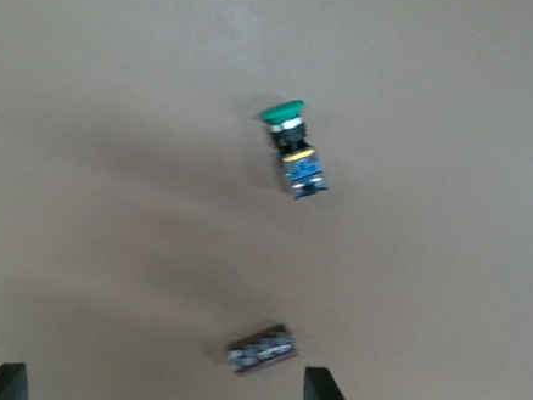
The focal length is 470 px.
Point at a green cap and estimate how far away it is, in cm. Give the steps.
Pixel: (289, 111)
Edge pixels: (264, 120), (305, 104)
Apparent size = √((305 - 264)² + (120 - 104)²) = 44 px
True size ≈ 3.6 cm
Distance = focal length × true size / apparent size = 470 × 3.6 / 44 = 38.5 cm
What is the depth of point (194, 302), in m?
0.455
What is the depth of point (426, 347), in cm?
46.2
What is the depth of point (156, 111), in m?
0.413
